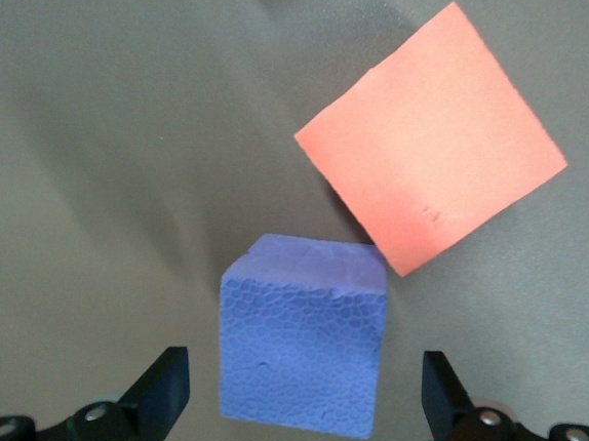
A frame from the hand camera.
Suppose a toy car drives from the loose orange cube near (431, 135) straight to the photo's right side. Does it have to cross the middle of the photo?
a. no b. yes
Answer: a
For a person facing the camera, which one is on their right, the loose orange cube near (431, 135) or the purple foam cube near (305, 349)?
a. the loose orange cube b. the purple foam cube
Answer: b
